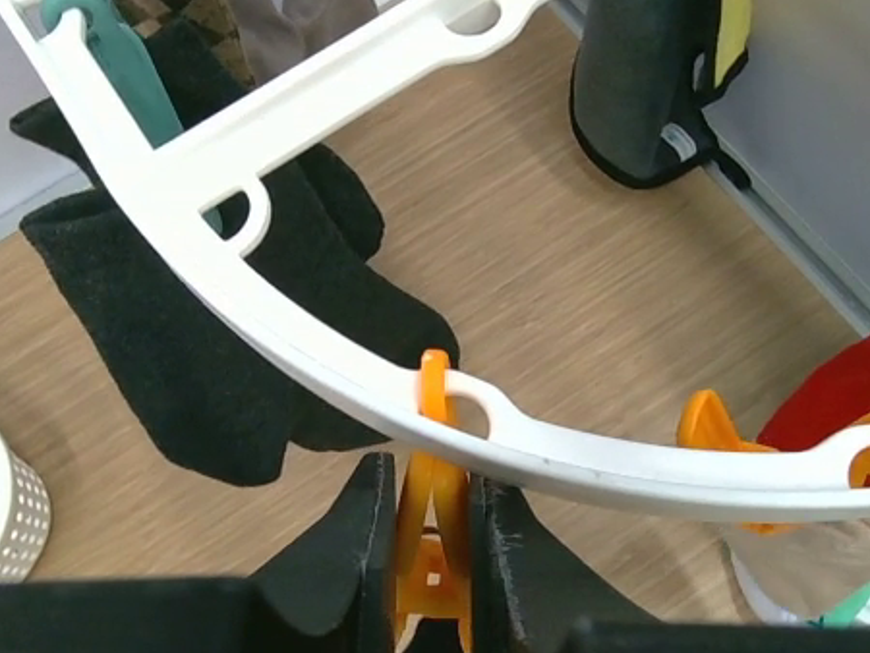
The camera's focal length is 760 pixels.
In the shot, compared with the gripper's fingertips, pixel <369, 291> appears higher.
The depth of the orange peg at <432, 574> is 0.13 metres.
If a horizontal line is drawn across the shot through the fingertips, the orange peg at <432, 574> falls below it.
